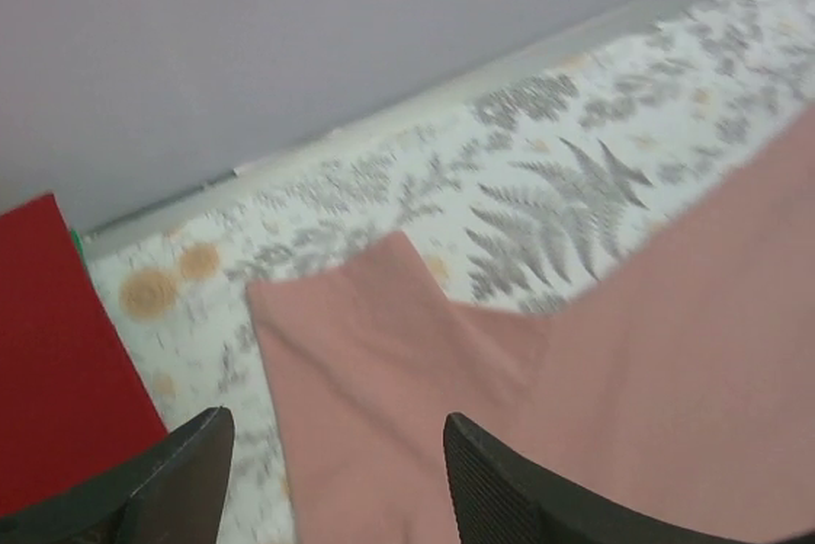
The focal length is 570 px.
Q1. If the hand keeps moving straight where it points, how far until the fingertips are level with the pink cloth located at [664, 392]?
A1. approx. 12.6 cm

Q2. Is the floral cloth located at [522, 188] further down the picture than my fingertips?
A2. no

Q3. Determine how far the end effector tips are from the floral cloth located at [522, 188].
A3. approx. 31.0 cm

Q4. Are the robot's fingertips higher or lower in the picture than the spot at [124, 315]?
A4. lower

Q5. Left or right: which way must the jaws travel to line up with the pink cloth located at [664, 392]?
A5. right

